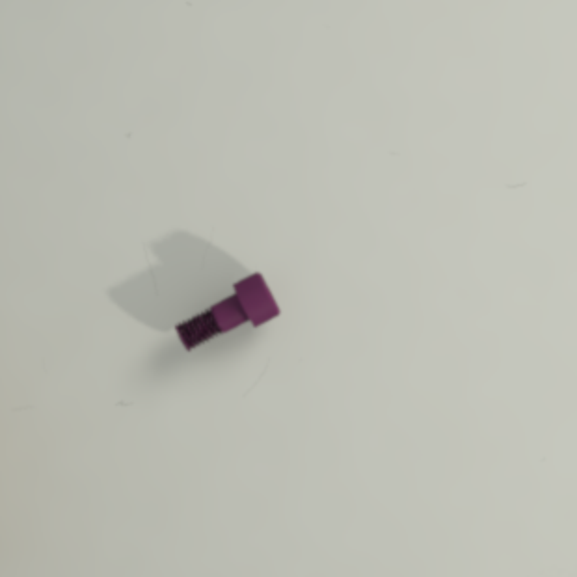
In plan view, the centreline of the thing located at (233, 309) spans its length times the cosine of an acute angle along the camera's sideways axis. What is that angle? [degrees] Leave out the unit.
27
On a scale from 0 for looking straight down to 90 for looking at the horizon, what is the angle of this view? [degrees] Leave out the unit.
2
